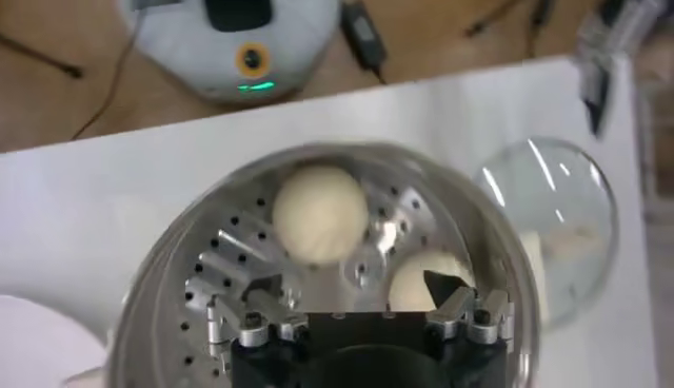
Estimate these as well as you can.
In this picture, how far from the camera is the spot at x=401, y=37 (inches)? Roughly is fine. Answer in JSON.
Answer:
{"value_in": 47}
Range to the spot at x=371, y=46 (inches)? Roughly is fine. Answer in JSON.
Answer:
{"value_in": 44}
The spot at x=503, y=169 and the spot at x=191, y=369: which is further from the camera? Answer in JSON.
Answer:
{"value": "spot at x=503, y=169"}
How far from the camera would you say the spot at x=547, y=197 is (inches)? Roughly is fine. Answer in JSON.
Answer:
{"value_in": 20}
